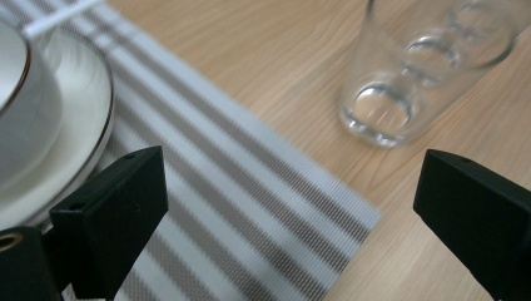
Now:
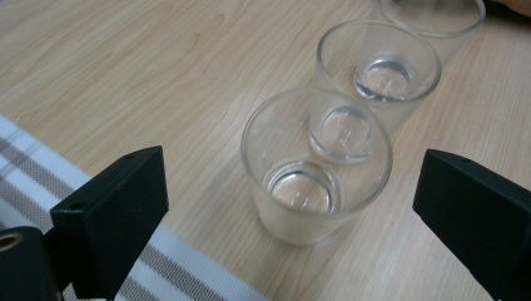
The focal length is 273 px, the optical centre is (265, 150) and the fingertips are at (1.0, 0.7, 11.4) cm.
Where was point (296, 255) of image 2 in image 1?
[372, 154]
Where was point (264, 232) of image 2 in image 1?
[343, 132]
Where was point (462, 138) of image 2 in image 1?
out of view
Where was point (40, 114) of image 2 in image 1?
[141, 7]
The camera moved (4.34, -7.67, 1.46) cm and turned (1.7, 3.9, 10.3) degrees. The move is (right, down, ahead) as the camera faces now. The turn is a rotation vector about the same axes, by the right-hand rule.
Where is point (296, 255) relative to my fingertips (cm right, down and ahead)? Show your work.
Match in image 1: (372, 154)
Lens distortion: small
Without the rotation = (372, 154) rotated by (-1.7, -3.9, -10.3) degrees = (351, 145)
Shift in y = 145 − 255 = -110 px
Pixels from centre = 145 − 150 = -5 px
Depth = (focal length × move down − pixels from centre × move ahead) ÷ shift = (273 × (-7.67) − (-5) × 1.46) ÷ (-110) = (-2093.91 − (-7.3)) ÷ (-110) = -2086.61 ÷ (-110) = 19.0 cm
Right of the camera = (x − centre x) × depth ÷ focal length = (296 − 265) × 19.0 ÷ 273 = 2.2 cm
Down from the camera = (y − centre y) × depth ÷ focal length = (255 − 150) × 19.0 ÷ 273 = 7.3 cm
Offset = (right, down, depth) − fingertips = (2.2, 7.3, 19.0) − (1.0, 0.7, 11.4) = (1.2, 6.6, 7.6) cm
Between the fingers? no
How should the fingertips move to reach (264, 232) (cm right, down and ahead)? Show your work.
Match in image 1: (343, 132)
Lens distortion: small
Without the rotation = (343, 132) rotated by (-1.7, -3.9, -10.3) degrees = (320, 129)
Shift in y = 129 − 232 = -103 px
Pixels from centre = 129 − 150 = -21 px
Depth = (focal length × move down − pixels from centre × move ahead) ÷ shift = (273 × (-7.67) − (-21) × 1.46) ÷ (-103) = (-2093.91 − (-30.66)) ÷ (-103) = -2063.25 ÷ (-103) = 20.0 cm
Right of the camera = (x − centre x) × depth ÷ focal length = (264 − 265) × 20.0 ÷ 273 = -0.1 cm
Down from the camera = (y − centre y) × depth ÷ focal length = (232 − 150) × 20.0 ÷ 273 = 6.0 cm
Offset = (right, down, depth) − fingertips = (-0.1, 6.0, 20.0) − (1.0, 0.7, 11.4) = (-1.1, 5.3, 8.6) cm
Between the fingers? no
